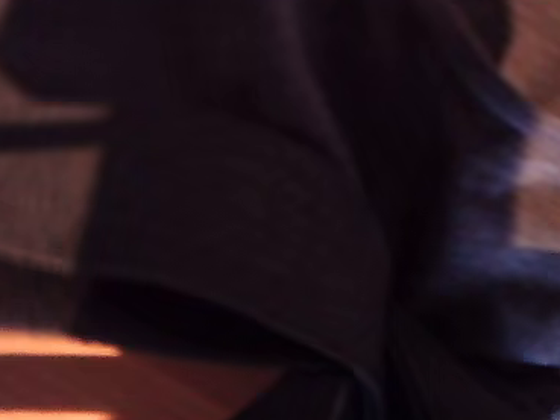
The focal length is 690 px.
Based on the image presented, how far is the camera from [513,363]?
12.2 cm

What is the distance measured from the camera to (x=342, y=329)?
0.373 ft

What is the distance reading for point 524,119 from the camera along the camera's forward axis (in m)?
0.121

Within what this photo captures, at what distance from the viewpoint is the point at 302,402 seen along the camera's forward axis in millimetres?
92

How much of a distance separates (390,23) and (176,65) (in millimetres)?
42

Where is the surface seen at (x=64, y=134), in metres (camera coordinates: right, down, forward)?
(-0.041, -0.015, 0.139)

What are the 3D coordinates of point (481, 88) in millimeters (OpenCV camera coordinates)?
(37, -22, 123)

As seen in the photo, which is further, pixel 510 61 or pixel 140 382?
pixel 140 382

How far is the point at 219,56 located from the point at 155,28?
1.4cm

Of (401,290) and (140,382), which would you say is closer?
(401,290)

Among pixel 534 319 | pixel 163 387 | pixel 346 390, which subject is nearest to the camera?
pixel 346 390

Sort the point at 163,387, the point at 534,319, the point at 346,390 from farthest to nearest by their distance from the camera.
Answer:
the point at 163,387 > the point at 534,319 > the point at 346,390

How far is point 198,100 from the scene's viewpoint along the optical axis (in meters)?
0.135

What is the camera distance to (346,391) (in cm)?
9.7

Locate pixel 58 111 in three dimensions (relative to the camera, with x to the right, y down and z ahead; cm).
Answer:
(-4.2, -1.9, 13.9)

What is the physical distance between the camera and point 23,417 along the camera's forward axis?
0.154m

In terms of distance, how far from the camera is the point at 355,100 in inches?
5.14

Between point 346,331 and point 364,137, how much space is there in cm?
3.8

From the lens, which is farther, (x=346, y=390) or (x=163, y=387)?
(x=163, y=387)

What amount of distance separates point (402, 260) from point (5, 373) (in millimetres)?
87

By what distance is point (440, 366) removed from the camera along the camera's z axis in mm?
101
